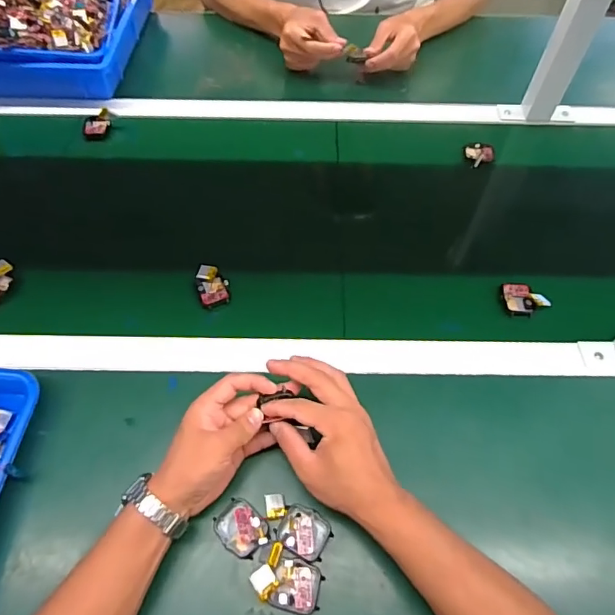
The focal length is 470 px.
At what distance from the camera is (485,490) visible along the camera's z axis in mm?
459

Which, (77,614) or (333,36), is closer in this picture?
(77,614)

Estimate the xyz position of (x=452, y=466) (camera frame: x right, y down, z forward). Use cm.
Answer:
(14.5, 15.9, 47.2)

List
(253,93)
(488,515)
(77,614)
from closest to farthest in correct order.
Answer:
(77,614), (488,515), (253,93)

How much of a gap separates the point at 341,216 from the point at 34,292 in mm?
707

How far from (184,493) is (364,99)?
704mm

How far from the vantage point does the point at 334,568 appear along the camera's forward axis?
41.5 centimetres

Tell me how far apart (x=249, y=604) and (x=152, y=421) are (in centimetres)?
19.5

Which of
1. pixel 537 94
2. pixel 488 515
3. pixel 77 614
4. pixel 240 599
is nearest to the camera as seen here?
pixel 77 614

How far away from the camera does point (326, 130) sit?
2.413 feet

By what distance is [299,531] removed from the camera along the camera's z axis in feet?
1.383

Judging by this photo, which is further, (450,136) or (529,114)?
(450,136)

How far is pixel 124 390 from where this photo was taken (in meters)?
0.495

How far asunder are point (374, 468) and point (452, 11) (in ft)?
2.717

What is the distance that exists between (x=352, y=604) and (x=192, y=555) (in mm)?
143

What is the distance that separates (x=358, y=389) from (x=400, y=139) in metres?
0.525

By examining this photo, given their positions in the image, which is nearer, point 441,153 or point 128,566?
point 128,566

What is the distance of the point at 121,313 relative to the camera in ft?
2.003

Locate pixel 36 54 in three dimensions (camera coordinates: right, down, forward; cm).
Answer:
(-40.0, -37.4, 69.8)

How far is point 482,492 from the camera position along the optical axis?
459 millimetres

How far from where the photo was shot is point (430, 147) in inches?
32.81

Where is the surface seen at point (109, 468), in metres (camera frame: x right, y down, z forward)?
(-0.196, 0.159, 0.467)

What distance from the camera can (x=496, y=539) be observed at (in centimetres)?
43.1
